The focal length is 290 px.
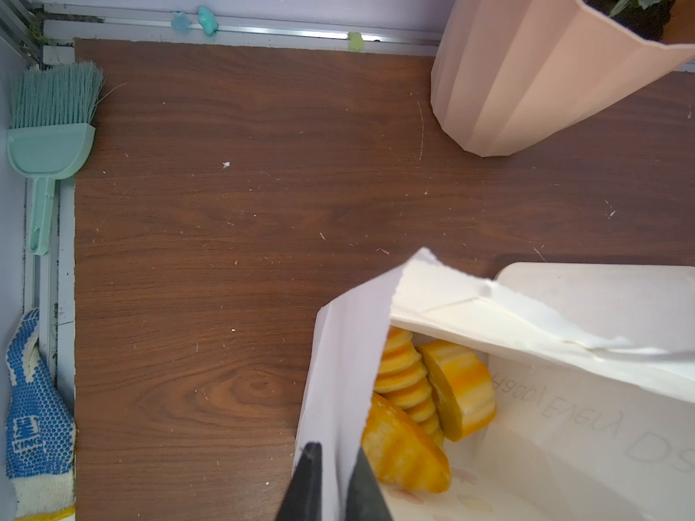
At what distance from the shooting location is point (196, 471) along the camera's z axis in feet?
0.935

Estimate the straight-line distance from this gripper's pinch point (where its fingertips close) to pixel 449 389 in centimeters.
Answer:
18.8

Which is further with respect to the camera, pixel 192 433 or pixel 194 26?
pixel 194 26

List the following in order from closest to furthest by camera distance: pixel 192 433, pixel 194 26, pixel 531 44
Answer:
pixel 531 44, pixel 192 433, pixel 194 26

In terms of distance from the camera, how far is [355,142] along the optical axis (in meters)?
0.376

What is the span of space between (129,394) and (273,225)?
227mm

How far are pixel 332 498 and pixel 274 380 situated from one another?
10.27 inches

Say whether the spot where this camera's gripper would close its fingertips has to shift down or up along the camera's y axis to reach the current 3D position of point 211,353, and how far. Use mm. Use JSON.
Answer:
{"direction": "down", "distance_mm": 40}

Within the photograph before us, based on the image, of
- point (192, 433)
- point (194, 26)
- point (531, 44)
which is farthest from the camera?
point (194, 26)

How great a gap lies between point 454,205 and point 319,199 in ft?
0.558

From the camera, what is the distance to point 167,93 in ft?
1.136

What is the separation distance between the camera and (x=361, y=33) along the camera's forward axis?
40.3 cm

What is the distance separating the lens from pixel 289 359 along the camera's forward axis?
0.318 m

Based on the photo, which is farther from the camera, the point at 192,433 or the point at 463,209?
the point at 463,209

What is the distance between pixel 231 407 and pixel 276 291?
0.126 meters

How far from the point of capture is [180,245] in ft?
1.049

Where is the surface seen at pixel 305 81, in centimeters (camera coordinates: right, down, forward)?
(-5.5, -21.2, 38.0)

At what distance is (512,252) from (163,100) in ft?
1.520

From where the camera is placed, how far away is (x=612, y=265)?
0.398 meters

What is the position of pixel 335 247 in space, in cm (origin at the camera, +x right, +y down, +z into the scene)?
(-1.6, -1.3, 34.9)

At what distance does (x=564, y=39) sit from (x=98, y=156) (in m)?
0.446

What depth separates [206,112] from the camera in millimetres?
351

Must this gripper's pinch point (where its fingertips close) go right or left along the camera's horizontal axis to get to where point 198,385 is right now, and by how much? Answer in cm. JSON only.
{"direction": "left", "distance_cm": 15.5}

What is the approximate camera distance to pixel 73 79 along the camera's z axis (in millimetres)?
316

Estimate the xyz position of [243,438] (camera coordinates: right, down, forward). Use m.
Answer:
(-0.112, 0.179, 0.297)

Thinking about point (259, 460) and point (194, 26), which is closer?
point (259, 460)

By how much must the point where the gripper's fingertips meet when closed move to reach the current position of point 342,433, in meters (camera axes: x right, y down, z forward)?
(0.005, -0.010, -0.013)
